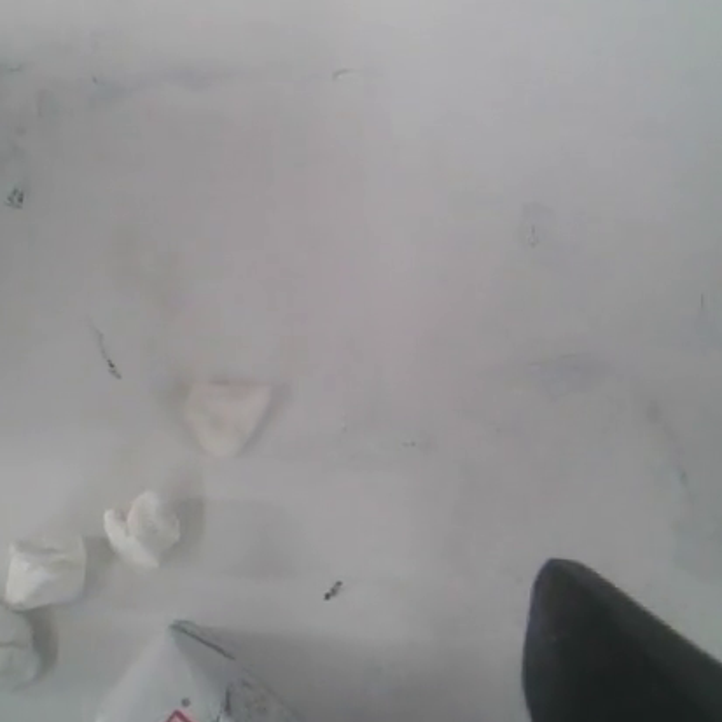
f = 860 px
The horizontal offset in the image from the tool tip to the small white scrap at pixel [222, 411] is 0.6 cm to the left.
The forward distance from the fingertips along the gripper's pointing direction to the small white scrap at pixel [222, 411] is 15.1 cm.
